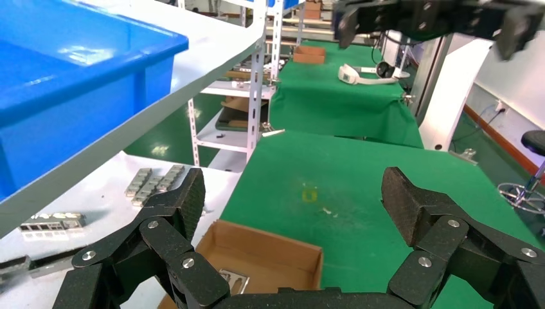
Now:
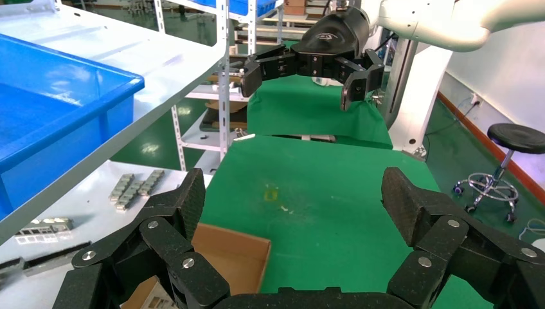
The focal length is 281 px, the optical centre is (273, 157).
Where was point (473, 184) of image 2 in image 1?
[503, 194]
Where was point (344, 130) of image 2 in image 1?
[373, 131]
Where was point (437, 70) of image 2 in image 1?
[471, 71]
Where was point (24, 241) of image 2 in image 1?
[31, 237]
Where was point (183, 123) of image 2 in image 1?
[197, 122]
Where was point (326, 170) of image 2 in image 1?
[369, 170]
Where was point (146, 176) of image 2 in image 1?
[164, 171]
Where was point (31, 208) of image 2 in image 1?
[40, 192]
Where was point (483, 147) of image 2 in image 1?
[509, 156]
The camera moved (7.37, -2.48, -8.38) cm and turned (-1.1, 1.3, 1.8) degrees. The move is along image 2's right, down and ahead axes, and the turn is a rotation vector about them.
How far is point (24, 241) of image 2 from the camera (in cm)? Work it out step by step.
Same point in image 1: (31, 237)
Lens distortion: small
Without the rotation = (31, 237) rotated by (1.1, -1.3, -1.8) degrees = (24, 240)
Disparity in y = 240 - 241 = -1 px, too small to triangulate
Depth ≈ 67.9 cm
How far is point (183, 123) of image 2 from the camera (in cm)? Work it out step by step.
Same point in image 1: (197, 122)
Lens distortion: small
Without the rotation = (197, 122) rotated by (1.1, -1.3, -1.8) degrees = (189, 119)
Disparity in x = 189 - 183 = 6 px, too small to triangulate
Depth ≈ 264.4 cm
